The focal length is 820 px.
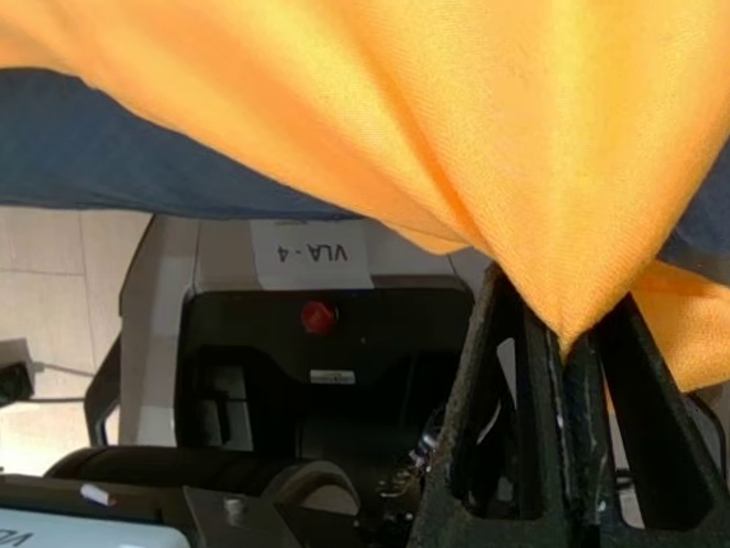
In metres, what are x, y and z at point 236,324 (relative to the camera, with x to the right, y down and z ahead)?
(-0.106, 0.043, 0.728)

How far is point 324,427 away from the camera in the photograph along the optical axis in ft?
2.416

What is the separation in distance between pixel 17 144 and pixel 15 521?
18.0 cm

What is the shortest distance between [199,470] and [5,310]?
2.758ft

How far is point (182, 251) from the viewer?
0.731 meters

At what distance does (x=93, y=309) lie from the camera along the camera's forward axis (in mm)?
1149

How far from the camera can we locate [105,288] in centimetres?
113.0

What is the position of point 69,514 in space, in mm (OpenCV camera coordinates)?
(-140, 116, 416)

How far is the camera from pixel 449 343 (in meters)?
0.637

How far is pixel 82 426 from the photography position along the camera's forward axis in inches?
47.91

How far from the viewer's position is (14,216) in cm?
118.7

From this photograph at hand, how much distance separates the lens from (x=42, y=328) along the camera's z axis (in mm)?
1210

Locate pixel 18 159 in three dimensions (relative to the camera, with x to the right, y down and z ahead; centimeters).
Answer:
(-14.3, -4.8, 36.9)

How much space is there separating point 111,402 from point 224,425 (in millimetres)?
128

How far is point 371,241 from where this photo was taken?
2.107 feet
